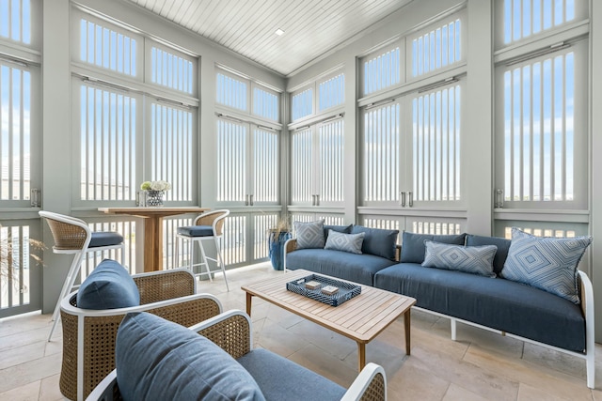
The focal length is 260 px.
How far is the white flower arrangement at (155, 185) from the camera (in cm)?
303.7
